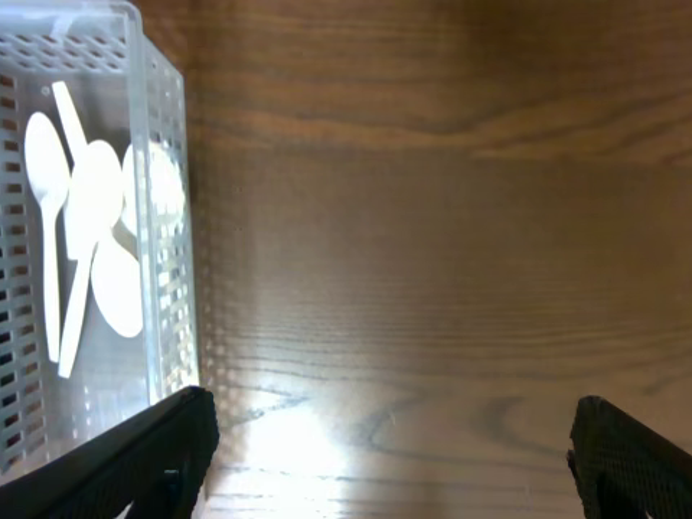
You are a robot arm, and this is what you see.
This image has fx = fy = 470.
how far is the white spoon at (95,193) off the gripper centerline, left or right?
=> Left 19.6 centimetres
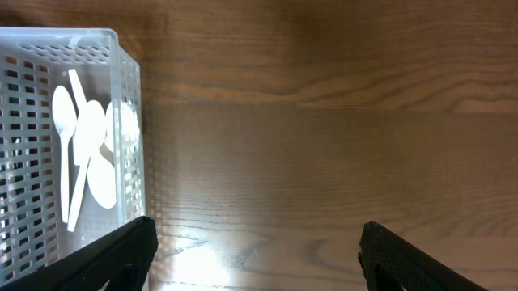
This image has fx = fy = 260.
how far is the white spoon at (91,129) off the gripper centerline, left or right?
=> Left 20.0 centimetres
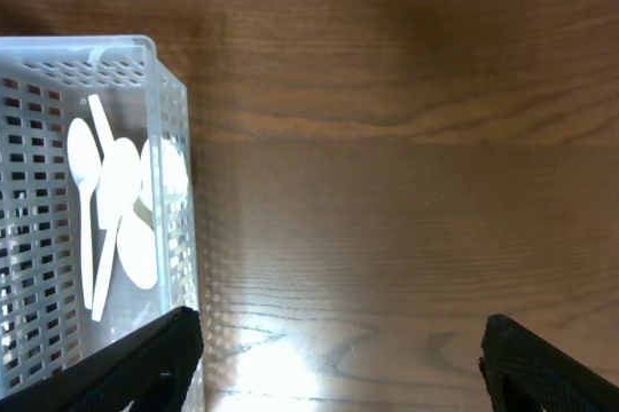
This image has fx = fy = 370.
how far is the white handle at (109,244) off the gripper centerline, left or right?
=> Left 20.4 centimetres
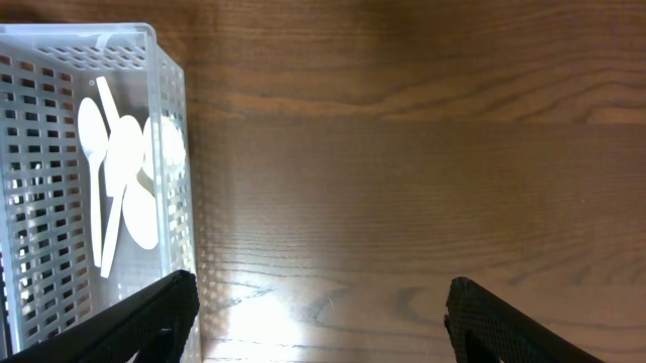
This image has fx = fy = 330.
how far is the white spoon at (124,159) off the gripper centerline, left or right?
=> Left 19.1 centimetres
